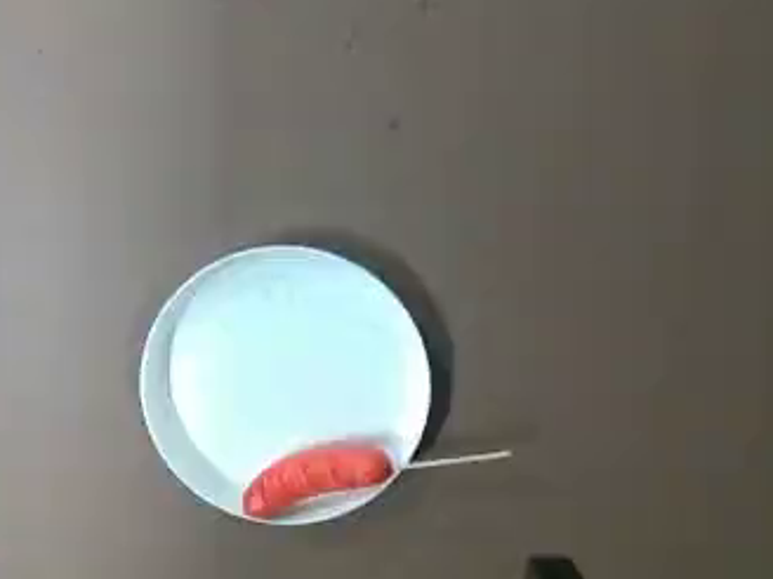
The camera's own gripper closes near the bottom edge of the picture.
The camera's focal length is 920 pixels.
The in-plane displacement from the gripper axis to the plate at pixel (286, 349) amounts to 0.9 cm left and 6.1 cm down.
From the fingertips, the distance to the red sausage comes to 42.7 cm.
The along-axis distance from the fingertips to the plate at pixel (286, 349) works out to 42.7 cm.
